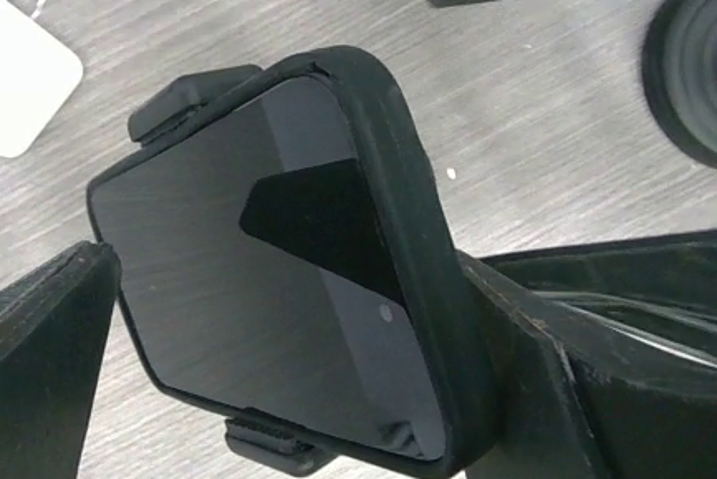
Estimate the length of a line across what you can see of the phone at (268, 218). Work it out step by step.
True size: about 8.4 cm
Edges: (217, 71), (353, 456)
Size in the image = sqrt((353 - 217)^2 + (456 - 71)^2) = 408 px
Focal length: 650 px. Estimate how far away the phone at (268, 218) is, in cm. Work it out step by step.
Depth = focal length * true size / size in the image = 650 * 8.4 / 408 = 13.4 cm
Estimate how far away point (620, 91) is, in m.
0.354
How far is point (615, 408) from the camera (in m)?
0.070
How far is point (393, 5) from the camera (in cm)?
35.3
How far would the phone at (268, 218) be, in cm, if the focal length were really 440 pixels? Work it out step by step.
Depth = focal length * true size / size in the image = 440 * 8.4 / 408 = 9.1 cm
